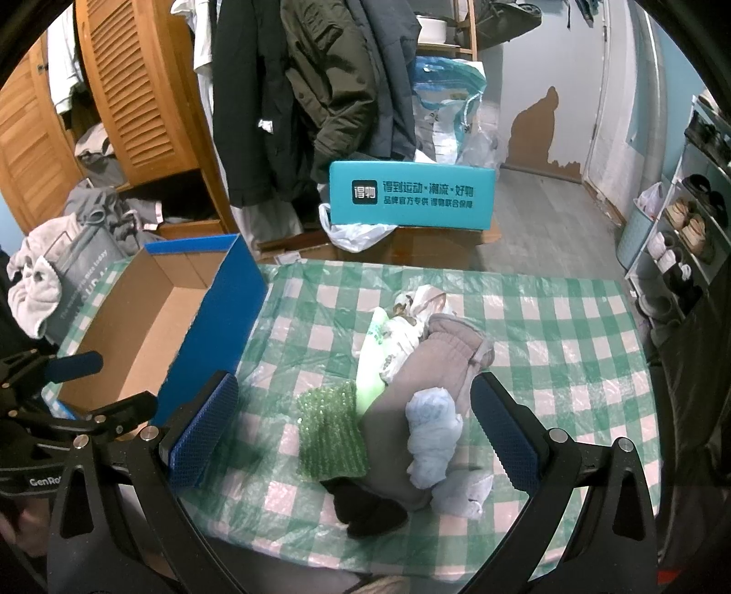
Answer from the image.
<question>Need depth of the surface at (377, 258) from the camera. Measure in millimetres.</question>
<answer>~677 mm</answer>
<question>From where this photo was taken, how far away is the surface at (447, 309) (millimetres)?</question>
<answer>~360 mm</answer>
<question>For the surface at (248, 409) and the surface at (495, 408), whose distance to the camera is larger?</question>
<answer>the surface at (248, 409)</answer>
